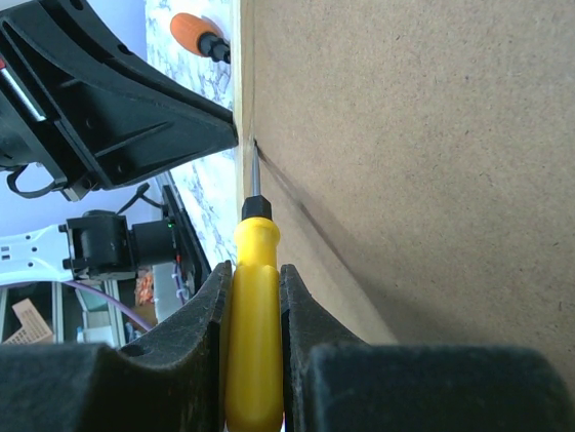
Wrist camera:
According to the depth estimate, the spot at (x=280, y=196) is 7.8 inches from the camera.
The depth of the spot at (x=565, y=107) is 2.7 inches.
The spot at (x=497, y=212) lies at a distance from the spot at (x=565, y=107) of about 1.0 inches.
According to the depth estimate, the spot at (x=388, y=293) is 5.1 inches from the camera.
